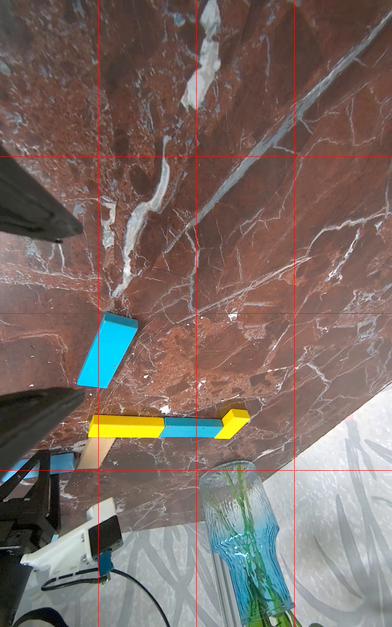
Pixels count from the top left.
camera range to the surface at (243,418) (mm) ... 344
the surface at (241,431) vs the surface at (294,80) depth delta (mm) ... 260
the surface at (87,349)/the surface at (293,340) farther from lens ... surface at (293,340)
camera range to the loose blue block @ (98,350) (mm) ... 209
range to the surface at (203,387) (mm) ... 302
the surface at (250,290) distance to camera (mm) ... 225
